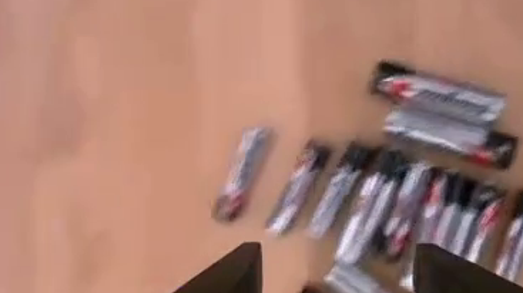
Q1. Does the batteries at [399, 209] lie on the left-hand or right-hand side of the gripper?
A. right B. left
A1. A

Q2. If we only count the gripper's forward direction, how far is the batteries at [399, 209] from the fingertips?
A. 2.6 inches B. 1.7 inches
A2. A

